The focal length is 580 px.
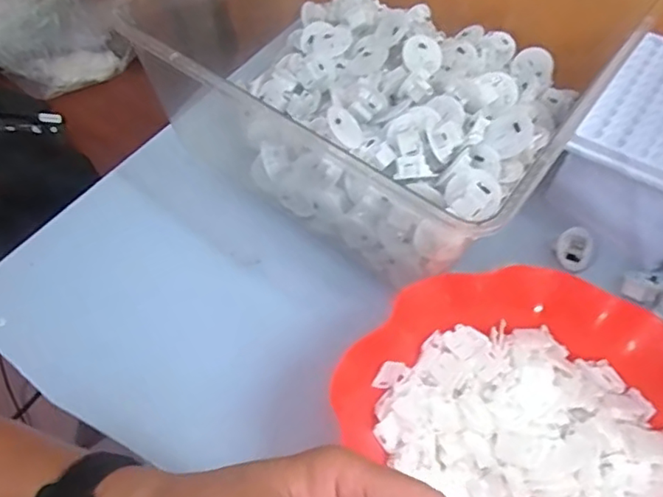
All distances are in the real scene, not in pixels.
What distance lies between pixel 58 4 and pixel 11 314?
1.721ft

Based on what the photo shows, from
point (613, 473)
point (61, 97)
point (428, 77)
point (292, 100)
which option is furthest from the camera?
point (61, 97)

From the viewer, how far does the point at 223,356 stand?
1.430 feet

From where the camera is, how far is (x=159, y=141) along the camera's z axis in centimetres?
50.0

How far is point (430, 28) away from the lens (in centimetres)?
56.3

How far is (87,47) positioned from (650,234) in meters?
0.730

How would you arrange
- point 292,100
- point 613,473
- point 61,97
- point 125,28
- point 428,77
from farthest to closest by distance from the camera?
point 61,97
point 292,100
point 428,77
point 125,28
point 613,473

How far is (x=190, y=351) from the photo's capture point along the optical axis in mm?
436

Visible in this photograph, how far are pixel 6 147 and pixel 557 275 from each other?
0.543m

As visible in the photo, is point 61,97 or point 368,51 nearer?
point 368,51

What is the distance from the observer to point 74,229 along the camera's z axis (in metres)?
0.452

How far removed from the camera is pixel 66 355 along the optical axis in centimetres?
41.6

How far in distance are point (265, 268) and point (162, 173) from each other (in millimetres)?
127

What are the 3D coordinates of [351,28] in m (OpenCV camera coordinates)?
(0.016, -0.192, 0.504)

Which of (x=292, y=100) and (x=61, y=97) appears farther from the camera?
(x=61, y=97)

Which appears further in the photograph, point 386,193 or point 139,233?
point 139,233

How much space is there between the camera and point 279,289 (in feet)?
1.477

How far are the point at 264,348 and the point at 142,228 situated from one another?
0.141m

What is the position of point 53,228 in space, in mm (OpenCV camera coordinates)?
(-226, -16, 448)

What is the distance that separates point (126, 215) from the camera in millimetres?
464

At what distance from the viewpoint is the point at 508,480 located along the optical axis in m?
0.357

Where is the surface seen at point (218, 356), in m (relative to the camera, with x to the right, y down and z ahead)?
(-0.087, 0.083, 0.436)

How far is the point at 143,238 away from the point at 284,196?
0.124 metres
